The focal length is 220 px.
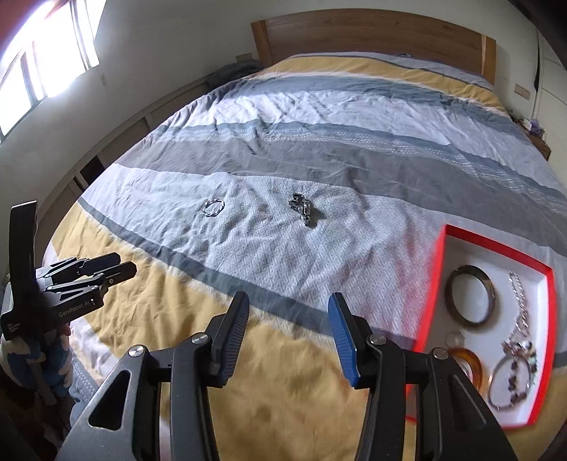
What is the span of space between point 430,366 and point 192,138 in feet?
2.371

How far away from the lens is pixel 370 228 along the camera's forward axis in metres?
0.269

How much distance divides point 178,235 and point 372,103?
0.660 m

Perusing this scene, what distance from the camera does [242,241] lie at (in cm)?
28.3

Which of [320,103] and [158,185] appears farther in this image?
[320,103]

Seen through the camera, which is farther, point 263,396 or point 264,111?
point 264,111

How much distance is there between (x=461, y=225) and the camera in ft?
0.768

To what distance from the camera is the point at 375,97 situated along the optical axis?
59.3 cm

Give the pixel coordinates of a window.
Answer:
(46, 60)

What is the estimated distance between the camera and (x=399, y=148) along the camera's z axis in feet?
1.235

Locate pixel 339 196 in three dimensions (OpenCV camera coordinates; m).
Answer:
(0.073, -0.065, 0.304)

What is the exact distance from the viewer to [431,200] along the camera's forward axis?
273mm

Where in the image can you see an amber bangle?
(469, 359)

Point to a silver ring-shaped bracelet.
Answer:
(213, 206)

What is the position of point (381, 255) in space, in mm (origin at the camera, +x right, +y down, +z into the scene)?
(108, 16, 238)

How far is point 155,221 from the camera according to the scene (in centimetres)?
35.1

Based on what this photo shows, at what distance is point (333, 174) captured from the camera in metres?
0.332

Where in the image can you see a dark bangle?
(470,293)

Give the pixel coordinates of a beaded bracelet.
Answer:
[511, 384]

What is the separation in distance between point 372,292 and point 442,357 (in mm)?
164

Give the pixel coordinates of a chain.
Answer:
[521,304]

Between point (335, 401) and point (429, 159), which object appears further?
point (429, 159)

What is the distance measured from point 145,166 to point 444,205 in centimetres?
72.7
